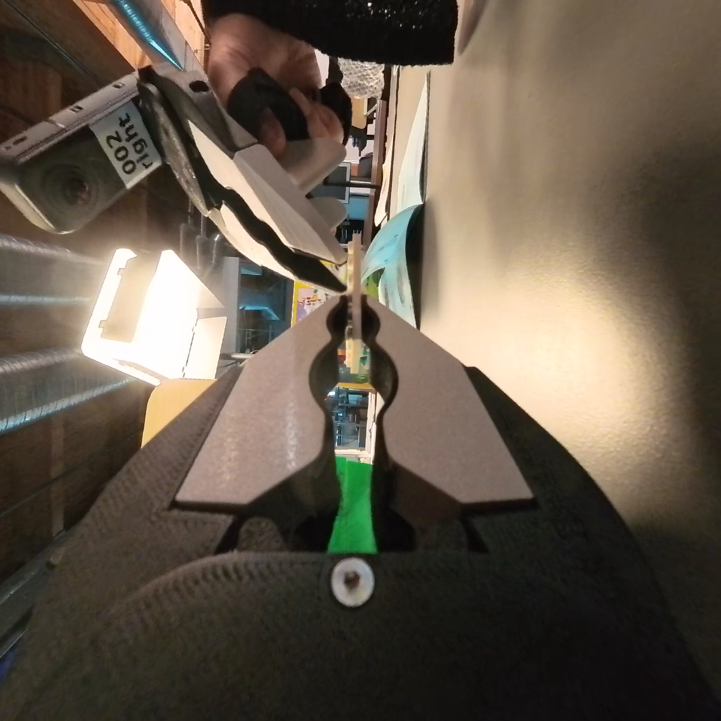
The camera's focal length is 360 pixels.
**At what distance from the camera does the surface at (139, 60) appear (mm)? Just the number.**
3442

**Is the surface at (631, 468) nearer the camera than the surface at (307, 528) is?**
Yes.

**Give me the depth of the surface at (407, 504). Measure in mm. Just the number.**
74

